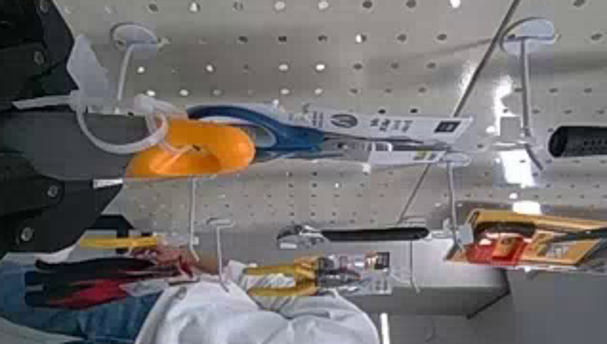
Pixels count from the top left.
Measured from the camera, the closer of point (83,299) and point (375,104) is point (375,104).
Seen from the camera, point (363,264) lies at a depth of 563 millimeters.
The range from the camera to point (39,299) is 538 millimeters.
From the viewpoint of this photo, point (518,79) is 343 millimeters away.
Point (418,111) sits 378 millimeters from the camera.
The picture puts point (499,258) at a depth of 597 millimeters.
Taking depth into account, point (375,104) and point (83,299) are 480 millimeters apart.
